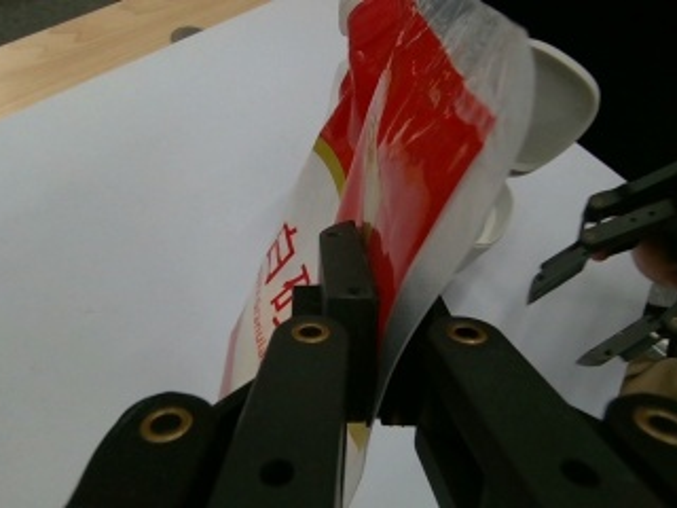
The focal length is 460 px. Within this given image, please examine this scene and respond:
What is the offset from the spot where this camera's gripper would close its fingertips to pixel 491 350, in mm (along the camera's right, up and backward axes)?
(20, -13, 40)

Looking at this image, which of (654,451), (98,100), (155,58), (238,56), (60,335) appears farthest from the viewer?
(238,56)

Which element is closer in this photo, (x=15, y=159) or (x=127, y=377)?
(x=127, y=377)

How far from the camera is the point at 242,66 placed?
437mm

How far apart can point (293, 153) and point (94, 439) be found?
0.876 ft

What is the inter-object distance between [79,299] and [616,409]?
0.978ft

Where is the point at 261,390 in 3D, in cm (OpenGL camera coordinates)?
(-1.1, -1.9, -6.2)

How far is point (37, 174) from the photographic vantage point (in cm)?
31.2

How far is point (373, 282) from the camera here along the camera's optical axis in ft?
0.294

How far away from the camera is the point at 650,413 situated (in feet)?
0.202

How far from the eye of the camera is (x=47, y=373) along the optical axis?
10.07 inches

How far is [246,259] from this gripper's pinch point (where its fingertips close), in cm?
23.7

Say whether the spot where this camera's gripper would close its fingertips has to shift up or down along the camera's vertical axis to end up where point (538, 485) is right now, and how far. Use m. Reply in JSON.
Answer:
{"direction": "down", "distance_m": 0.022}

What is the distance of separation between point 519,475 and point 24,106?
43.5 cm

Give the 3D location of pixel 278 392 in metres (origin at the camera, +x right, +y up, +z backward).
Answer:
(-0.008, -0.019, -0.062)

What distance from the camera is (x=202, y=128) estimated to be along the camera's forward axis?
1.260 feet

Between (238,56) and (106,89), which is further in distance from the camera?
(238,56)

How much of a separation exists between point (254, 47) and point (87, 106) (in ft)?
0.586

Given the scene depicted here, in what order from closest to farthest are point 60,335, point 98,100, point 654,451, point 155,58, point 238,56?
point 654,451
point 60,335
point 98,100
point 155,58
point 238,56

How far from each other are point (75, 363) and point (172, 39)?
1.107ft

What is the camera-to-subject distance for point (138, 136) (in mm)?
358

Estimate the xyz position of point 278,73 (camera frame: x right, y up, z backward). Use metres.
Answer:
(-0.060, 0.179, -0.450)

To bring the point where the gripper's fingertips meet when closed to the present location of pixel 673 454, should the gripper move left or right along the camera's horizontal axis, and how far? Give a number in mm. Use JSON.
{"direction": "right", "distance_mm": 36}

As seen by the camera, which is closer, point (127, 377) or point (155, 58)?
point (127, 377)

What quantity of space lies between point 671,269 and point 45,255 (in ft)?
1.280

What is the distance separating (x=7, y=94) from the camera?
35.7 centimetres

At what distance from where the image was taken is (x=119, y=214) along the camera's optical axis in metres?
0.319
